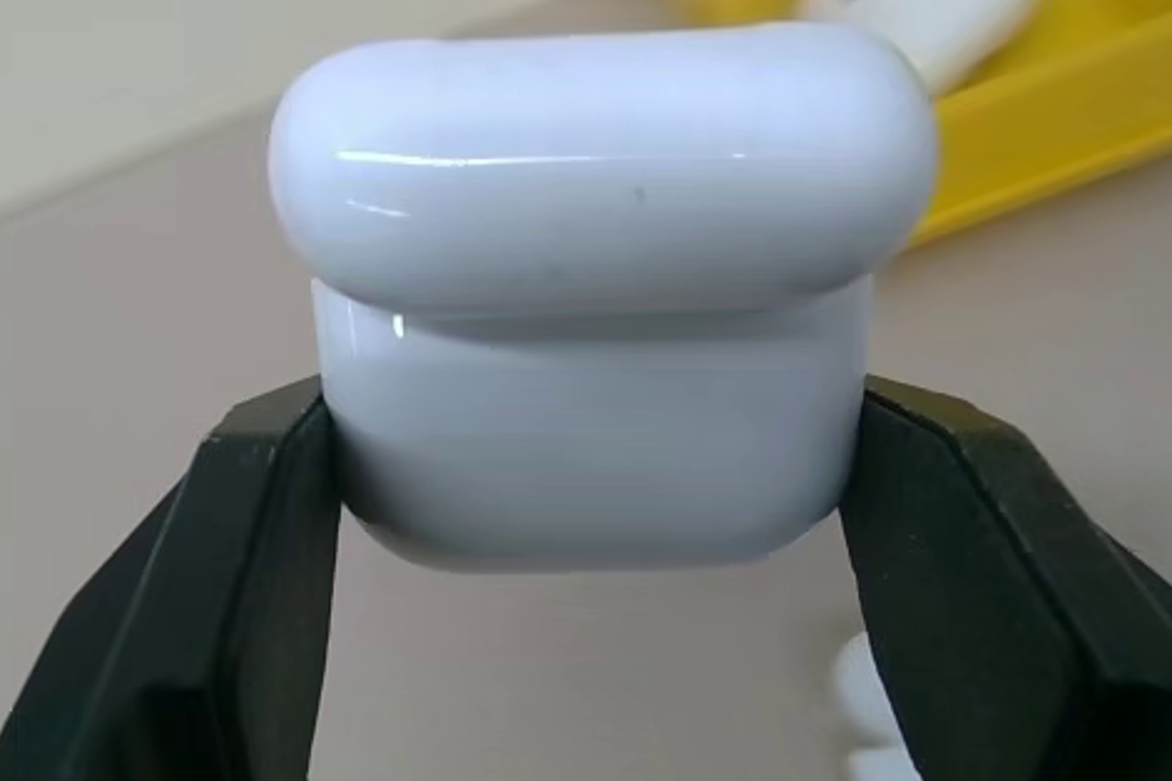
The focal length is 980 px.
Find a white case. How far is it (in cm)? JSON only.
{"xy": [603, 317], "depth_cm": 8.0}
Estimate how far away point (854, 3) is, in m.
0.230
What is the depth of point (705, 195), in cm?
6.9
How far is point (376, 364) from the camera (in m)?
0.081
